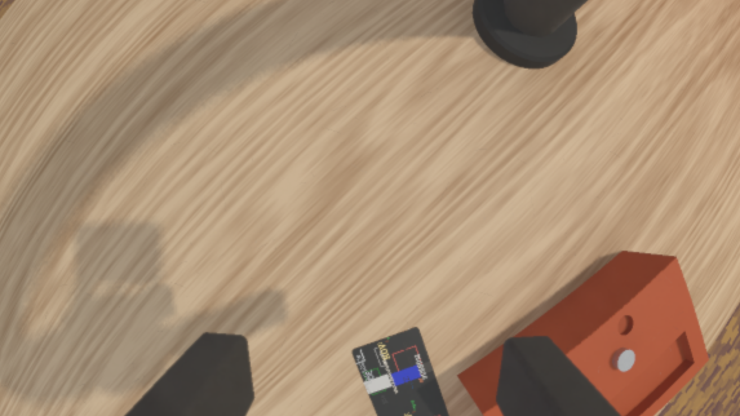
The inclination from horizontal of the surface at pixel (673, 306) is 0°.
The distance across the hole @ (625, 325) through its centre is 14 millimetres.
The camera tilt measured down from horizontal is 87°.
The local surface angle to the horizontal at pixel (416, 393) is 0°.
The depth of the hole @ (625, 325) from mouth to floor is 6 millimetres.
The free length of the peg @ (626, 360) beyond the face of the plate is 7 millimetres.
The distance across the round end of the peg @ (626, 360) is 16 millimetres.
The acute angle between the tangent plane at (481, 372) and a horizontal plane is 90°.
